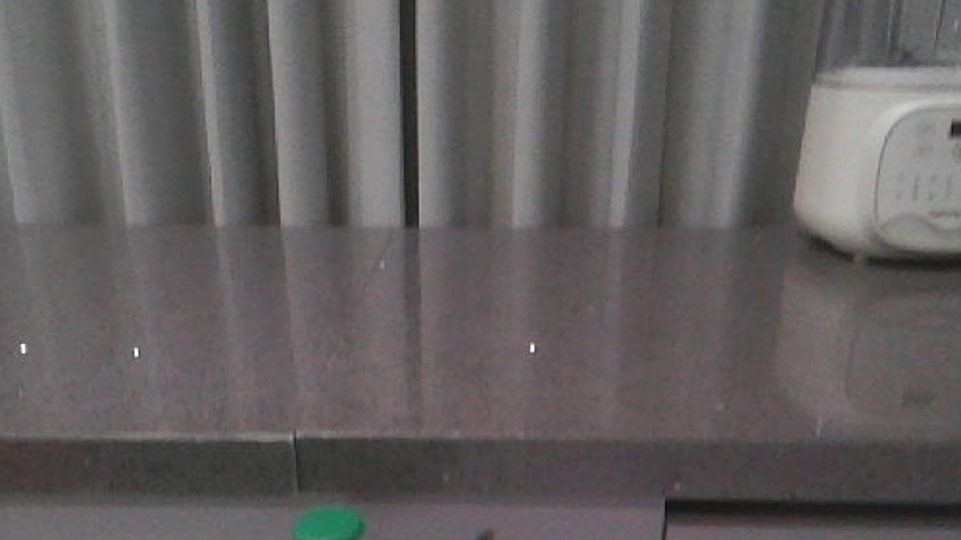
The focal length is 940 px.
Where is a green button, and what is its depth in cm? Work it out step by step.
Location: (327, 529)
Edge pixels: (295, 530), (364, 530)
Span in pixels = 364 - 295 = 69 px
Real span: about 3.7 cm
Depth = focal length * real span / span in pixels = 940 * 3.7 / 69 = 50.4 cm
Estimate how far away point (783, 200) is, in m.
1.16
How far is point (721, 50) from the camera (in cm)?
109.1
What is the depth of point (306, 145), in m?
1.14
